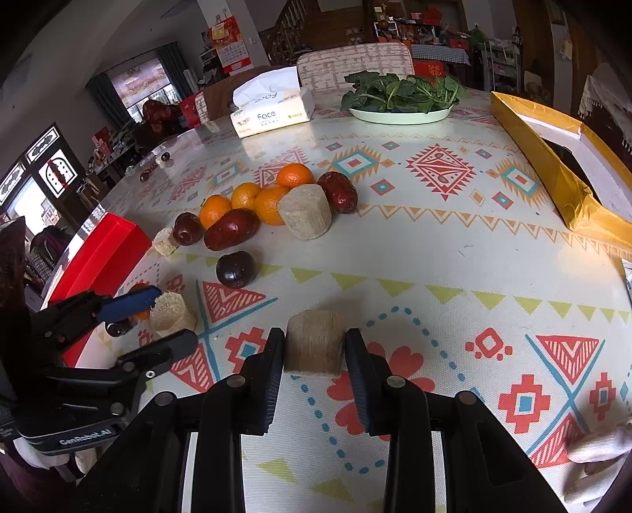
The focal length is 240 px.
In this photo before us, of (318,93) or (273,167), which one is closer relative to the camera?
(273,167)

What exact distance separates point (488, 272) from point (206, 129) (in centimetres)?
77.6

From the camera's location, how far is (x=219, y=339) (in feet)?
0.493

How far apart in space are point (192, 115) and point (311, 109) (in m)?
2.681

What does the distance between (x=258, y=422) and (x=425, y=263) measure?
0.130m

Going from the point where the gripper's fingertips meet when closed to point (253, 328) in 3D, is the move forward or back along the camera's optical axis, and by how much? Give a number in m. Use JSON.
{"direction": "forward", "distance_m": 0.019}

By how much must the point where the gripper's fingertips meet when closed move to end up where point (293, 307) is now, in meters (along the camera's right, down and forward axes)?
(-0.013, -0.015, 0.022)

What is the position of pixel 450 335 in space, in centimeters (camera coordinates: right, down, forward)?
(7.4, 3.4, 11.2)

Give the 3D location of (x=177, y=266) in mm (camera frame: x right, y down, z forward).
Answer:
(-131, -6, 211)

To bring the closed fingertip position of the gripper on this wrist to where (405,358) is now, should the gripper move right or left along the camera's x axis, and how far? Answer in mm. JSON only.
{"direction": "right", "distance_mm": 47}

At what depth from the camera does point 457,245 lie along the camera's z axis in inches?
5.64

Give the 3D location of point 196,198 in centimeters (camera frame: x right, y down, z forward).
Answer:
(-15.6, -9.9, 28.9)

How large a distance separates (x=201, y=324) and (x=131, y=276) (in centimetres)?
15.6

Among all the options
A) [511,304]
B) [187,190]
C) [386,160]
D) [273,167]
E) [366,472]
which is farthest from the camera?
[187,190]

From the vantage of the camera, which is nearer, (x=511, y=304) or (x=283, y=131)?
(x=511, y=304)

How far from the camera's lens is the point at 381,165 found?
220 mm

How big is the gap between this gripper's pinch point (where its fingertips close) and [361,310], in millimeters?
32

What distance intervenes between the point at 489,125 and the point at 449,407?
0.381m

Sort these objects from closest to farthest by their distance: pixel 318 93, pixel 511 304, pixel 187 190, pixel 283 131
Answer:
1. pixel 511 304
2. pixel 187 190
3. pixel 283 131
4. pixel 318 93

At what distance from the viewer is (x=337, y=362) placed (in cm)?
10.6

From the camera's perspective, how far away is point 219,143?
1.404ft

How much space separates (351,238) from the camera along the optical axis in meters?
0.172

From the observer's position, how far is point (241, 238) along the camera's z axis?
7.40 inches

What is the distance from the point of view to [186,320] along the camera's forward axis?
0.492ft

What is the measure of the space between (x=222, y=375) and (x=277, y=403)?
0.137 ft

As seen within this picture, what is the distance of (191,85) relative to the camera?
175.20 inches

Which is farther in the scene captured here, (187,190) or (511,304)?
(187,190)
